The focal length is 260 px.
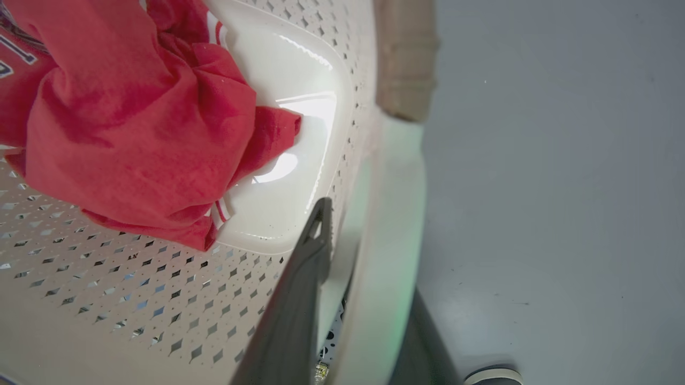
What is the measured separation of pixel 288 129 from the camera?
21.1 centimetres

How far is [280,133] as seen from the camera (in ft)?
0.694
